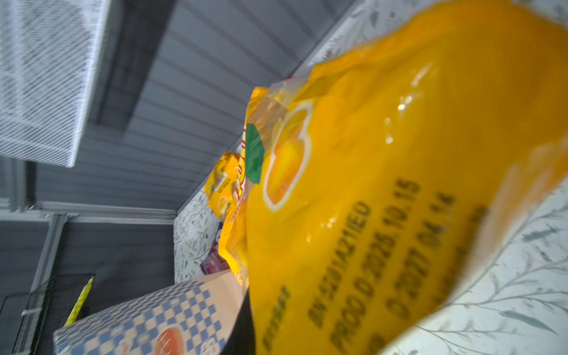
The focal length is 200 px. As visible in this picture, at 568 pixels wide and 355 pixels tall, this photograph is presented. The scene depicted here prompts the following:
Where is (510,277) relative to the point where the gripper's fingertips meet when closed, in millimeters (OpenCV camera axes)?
(246, 51, 111)

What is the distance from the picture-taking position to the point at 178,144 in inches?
24.30

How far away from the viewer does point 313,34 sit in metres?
0.460

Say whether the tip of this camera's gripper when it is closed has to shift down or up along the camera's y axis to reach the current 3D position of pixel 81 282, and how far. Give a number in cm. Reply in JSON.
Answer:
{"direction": "down", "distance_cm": 27.5}

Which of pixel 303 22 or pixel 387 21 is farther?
pixel 303 22

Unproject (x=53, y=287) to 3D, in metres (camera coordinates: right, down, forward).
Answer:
(-0.655, 0.322, 0.591)

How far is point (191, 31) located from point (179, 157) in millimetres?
378

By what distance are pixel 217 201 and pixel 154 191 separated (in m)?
0.456

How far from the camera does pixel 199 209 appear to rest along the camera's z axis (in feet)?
2.436

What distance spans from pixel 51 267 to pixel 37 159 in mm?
439

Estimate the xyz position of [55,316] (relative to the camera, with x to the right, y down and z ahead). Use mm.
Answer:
(-627, 387, 570)

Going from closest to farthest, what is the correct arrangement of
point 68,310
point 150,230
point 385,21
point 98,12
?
point 98,12 → point 385,21 → point 68,310 → point 150,230

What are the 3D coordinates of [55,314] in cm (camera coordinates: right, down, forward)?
(-62.9, 38.3, 57.3)

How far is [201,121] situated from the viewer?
1.877ft

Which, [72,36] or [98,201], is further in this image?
[98,201]

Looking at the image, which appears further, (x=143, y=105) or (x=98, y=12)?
(x=143, y=105)

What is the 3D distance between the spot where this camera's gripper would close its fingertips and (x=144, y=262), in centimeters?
91.3

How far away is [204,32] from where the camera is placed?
1.304ft

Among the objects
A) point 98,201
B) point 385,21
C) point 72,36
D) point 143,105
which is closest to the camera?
point 72,36

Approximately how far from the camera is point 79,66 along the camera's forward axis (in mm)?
324

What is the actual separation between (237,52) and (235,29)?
0.045 m

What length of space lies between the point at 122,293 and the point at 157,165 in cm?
44.9

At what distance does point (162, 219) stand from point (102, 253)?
0.230m

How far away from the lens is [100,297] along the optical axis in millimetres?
659

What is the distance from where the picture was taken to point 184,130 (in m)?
0.582

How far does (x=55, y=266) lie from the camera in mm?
624

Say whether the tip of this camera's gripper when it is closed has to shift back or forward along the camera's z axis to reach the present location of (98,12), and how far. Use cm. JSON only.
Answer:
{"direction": "forward", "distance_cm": 13.9}
